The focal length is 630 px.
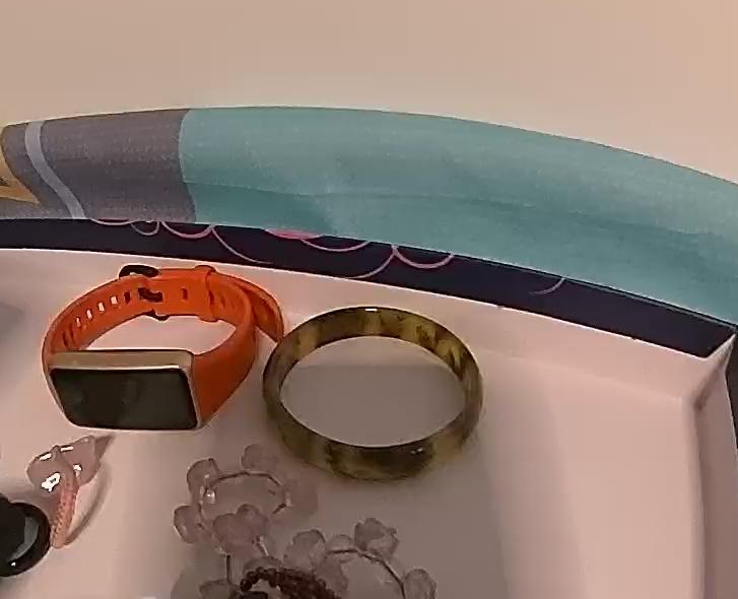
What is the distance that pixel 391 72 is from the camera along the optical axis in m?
0.245

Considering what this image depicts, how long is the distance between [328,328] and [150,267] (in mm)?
63

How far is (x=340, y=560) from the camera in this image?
13.1 centimetres

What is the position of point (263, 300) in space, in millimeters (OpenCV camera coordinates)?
(-32, 0, 188)

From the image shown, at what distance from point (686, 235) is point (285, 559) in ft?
0.630

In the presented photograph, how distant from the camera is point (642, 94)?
8.68 inches

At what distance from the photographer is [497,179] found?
0.237 metres

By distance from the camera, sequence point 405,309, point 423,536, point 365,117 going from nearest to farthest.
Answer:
point 423,536, point 405,309, point 365,117

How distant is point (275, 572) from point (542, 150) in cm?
18.6

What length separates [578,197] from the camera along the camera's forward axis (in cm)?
23.1

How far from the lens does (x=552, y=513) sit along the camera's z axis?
0.147m

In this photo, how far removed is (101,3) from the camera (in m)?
0.250

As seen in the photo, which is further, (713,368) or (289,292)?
(289,292)

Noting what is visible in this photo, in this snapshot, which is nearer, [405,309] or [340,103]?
[405,309]

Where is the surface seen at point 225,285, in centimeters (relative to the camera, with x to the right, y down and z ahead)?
(-4.5, -0.5, 19.4)

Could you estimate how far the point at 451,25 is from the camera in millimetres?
229

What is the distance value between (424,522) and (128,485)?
0.258 ft

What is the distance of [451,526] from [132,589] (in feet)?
0.259

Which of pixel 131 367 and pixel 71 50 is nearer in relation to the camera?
pixel 131 367

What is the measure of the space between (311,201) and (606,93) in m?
0.131

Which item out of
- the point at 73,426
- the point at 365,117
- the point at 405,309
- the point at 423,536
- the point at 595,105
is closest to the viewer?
the point at 423,536

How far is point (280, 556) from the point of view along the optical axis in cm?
13.1

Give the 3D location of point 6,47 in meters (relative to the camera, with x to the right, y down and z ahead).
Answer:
(-0.174, -0.146, 0.271)
